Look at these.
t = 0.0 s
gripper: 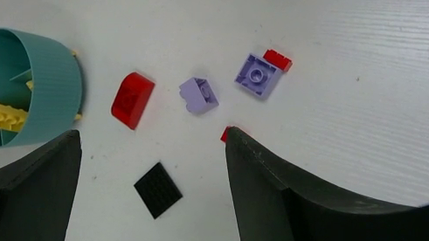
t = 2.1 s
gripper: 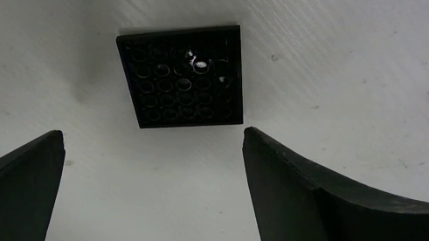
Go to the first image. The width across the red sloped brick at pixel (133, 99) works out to 3.7 centimetres.
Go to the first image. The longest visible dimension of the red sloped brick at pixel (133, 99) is 6.1 centimetres.
